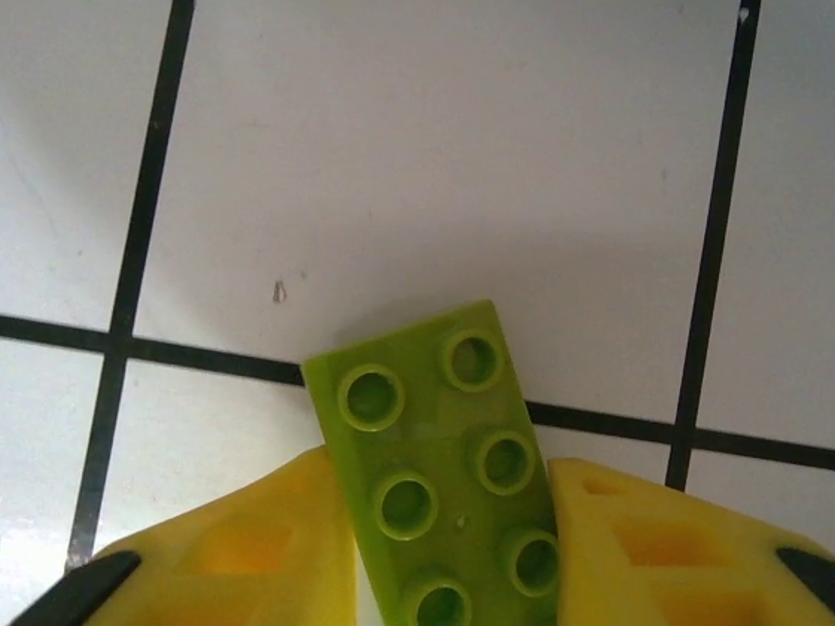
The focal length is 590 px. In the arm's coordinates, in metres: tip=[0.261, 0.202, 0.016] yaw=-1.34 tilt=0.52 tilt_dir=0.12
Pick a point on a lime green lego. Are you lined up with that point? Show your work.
Lime green lego: at (436, 464)
Spot straight below the gripper: (451, 492)
Offset right in the picture: about -0.003 m
Offset up in the picture: about 0.007 m
Picture right, in the arm's axes = (cos(yaw), sin(yaw)) = (cos(-1.34), sin(-1.34)) = (0.229, -0.973)
Picture up, in the arm's axes = (-sin(yaw), cos(yaw)) = (0.973, 0.229)
Move = offset right * picture right + offset up * picture up = -0.003 * (0.229, -0.973) + 0.007 * (0.973, 0.229) = (0.006, 0.005) m
New position = tip + move = (0.261, 0.202) + (0.006, 0.005) = (0.267, 0.207) m
Length of the move = sqrt(0.006^2 + 0.005^2) = 0.008 m
Lined up (within 0.02 m)? 0.008 < 0.02, so yes
